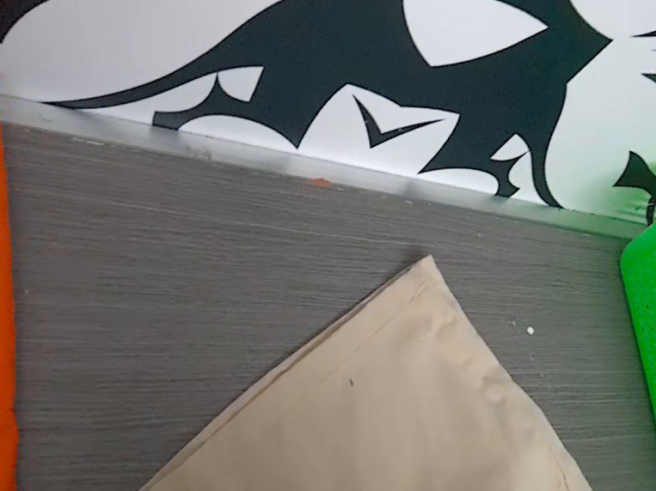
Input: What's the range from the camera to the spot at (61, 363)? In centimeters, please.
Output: 35.7 centimetres
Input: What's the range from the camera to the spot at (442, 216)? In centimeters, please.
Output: 53.8 centimetres
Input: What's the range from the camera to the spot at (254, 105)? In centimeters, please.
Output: 46.4 centimetres
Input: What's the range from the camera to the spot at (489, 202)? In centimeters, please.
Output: 59.4 centimetres
